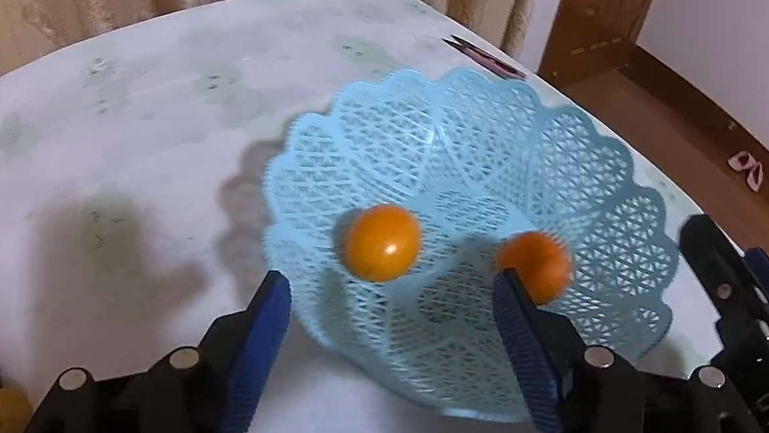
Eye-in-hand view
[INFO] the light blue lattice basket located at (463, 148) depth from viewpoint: 27.3 cm.
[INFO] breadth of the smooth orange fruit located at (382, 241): 3.7 cm.
